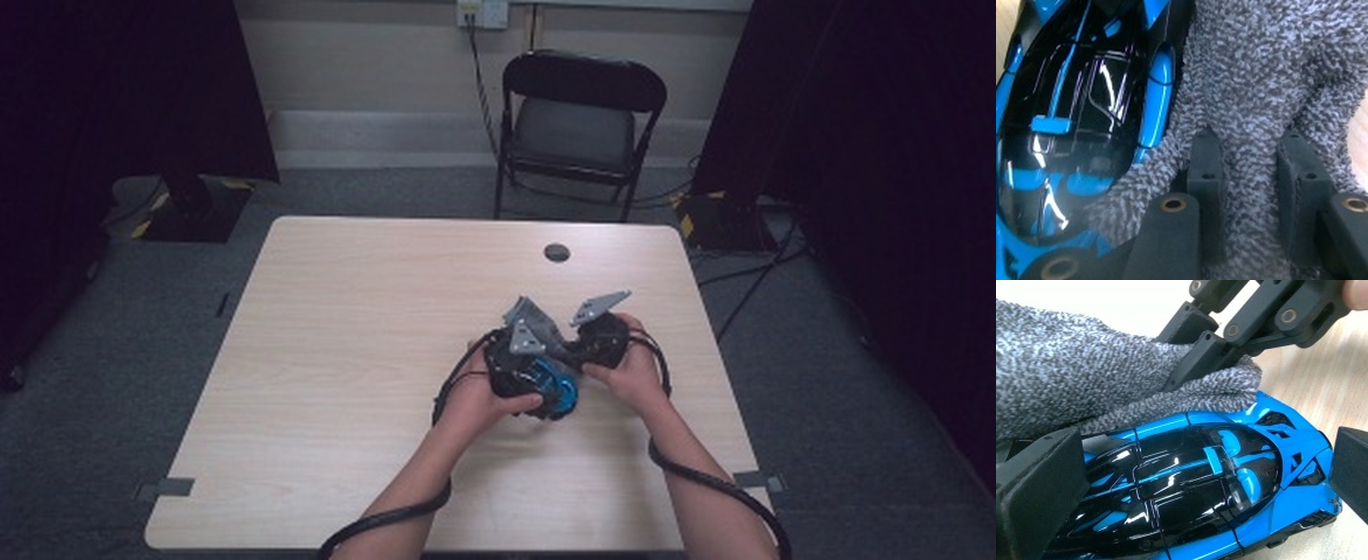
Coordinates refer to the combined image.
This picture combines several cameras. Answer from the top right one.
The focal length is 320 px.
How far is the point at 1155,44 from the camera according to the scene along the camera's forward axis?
4.60 inches

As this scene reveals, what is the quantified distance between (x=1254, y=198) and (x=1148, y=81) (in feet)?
0.189

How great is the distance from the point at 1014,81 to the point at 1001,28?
0.063 metres

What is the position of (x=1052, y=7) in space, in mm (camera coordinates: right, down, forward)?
(-47, -49, 123)

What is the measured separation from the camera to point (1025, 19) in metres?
0.126

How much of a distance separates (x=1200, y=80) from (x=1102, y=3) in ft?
0.154

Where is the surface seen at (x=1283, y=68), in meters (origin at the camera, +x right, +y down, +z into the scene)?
(0.025, -0.017, 0.075)

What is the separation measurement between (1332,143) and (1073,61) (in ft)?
0.284

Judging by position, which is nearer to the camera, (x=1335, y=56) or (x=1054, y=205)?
(x=1335, y=56)

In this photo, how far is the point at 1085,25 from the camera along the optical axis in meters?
0.117

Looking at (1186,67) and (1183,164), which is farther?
(1186,67)

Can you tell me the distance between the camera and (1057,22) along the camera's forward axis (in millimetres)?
120

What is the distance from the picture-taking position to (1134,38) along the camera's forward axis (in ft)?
0.379

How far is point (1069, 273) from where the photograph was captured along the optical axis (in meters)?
0.054

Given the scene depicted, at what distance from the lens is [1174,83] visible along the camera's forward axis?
0.348ft

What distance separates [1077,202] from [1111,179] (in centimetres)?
1.3

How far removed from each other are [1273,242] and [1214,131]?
3.1cm

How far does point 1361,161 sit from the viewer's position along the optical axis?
0.115 meters

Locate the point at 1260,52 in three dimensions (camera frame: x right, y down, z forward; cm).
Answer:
(1.9, -2.1, 7.5)

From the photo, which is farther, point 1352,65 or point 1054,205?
point 1054,205

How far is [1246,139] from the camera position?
77mm
